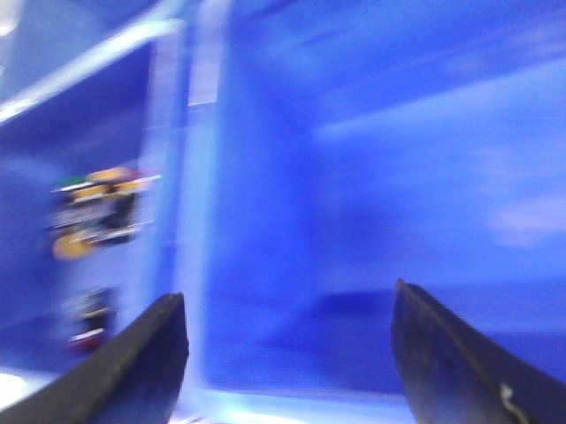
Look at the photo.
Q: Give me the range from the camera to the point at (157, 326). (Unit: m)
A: 0.094 meters.
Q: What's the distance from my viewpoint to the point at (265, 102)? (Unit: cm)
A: 35.9 centimeters.
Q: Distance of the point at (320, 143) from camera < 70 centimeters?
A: Yes.
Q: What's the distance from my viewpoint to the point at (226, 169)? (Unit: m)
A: 0.300 meters.
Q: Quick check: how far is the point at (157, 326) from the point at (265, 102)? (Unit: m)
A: 0.287 meters.
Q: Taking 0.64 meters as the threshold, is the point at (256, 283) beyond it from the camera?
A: No.
